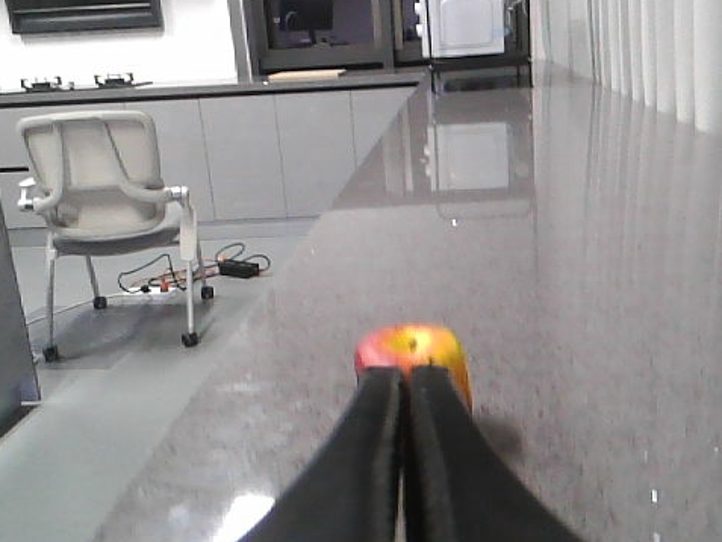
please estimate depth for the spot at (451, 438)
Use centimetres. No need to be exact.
10 centimetres

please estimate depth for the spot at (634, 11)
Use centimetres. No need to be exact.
193 centimetres

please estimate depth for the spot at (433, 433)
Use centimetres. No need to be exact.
10 centimetres

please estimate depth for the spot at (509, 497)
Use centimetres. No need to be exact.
8 centimetres

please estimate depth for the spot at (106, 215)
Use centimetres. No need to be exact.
278 centimetres

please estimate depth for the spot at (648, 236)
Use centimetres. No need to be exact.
81 centimetres

